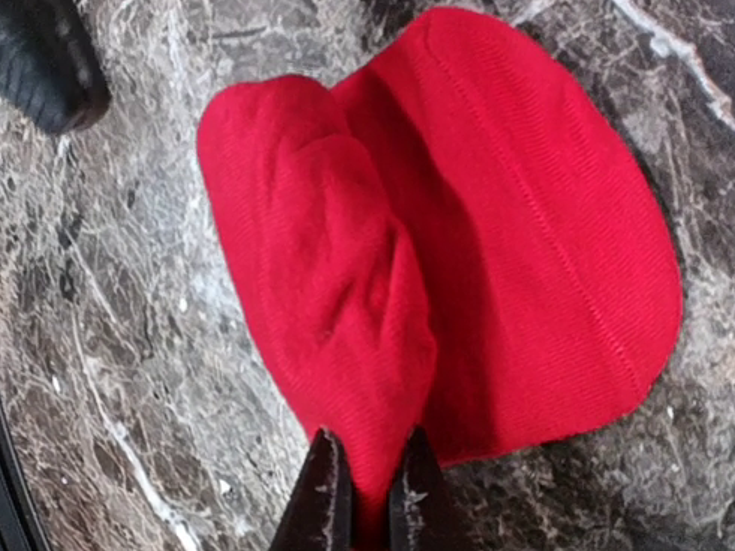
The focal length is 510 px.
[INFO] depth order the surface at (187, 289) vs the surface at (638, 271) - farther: The surface at (187, 289)
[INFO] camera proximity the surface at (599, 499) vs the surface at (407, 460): The surface at (407, 460)
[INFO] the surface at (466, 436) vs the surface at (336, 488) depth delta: 3 cm
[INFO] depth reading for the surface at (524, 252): 9 cm
